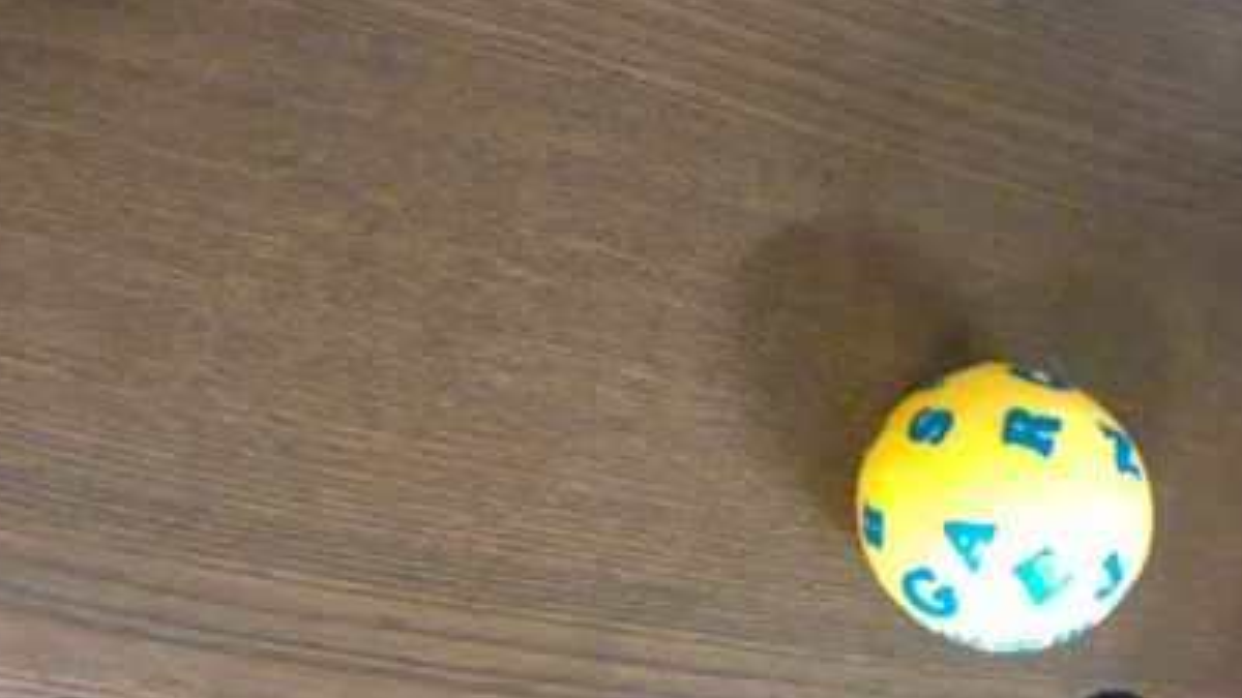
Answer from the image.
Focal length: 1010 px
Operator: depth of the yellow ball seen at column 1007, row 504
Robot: 8 inches.
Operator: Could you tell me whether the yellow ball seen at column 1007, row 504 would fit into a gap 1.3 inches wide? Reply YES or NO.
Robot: NO.
